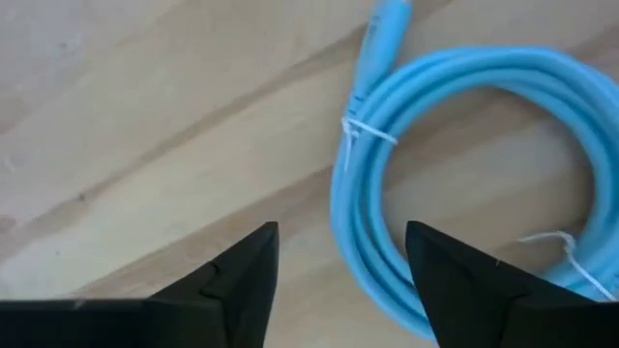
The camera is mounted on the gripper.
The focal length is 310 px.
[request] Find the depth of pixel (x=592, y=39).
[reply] 4.8 inches
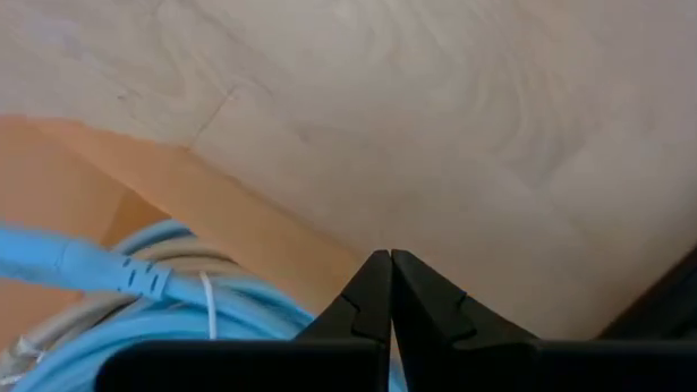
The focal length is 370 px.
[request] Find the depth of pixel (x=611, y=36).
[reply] 5.4 inches
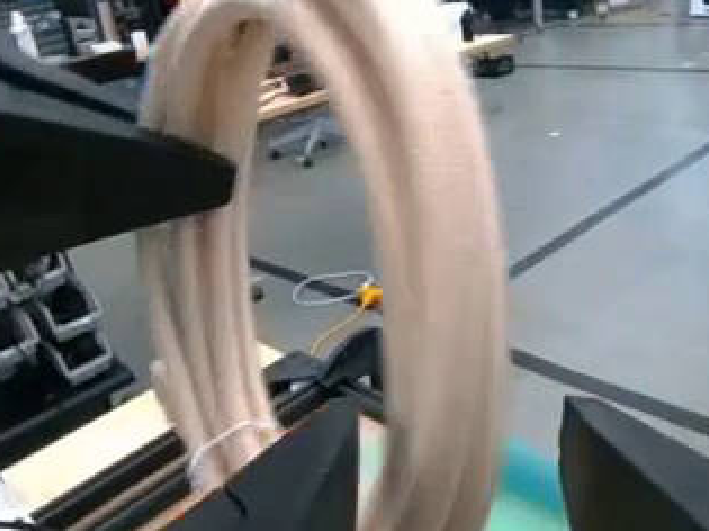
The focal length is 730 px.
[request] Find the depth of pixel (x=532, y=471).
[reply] 21.5 inches
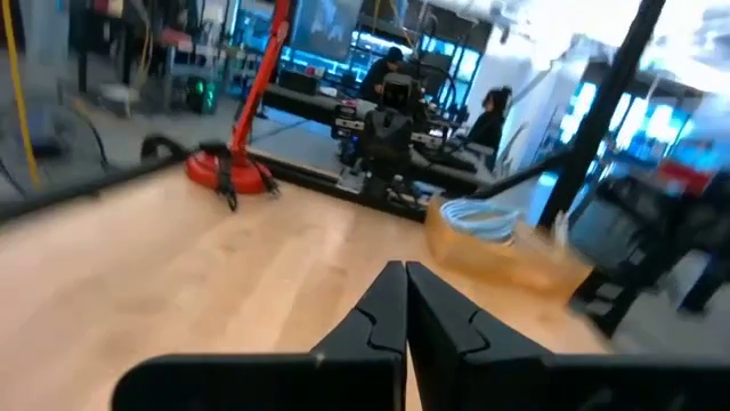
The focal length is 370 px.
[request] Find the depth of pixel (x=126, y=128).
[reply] 139.1 inches
